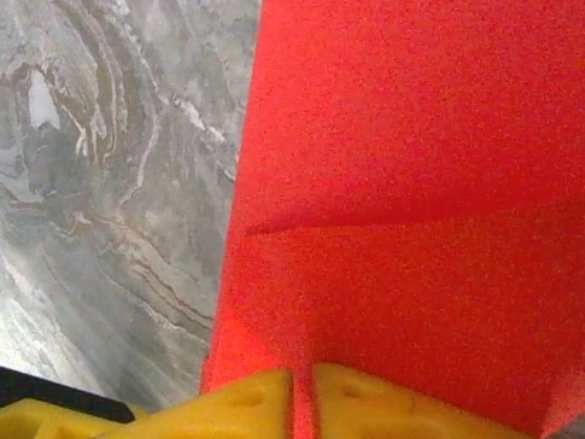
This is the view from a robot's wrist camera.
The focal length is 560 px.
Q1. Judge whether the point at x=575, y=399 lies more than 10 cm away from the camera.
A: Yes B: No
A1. B

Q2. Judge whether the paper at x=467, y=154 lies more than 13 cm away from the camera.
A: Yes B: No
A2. B

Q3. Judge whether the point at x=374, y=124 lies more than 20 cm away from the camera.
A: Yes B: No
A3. B

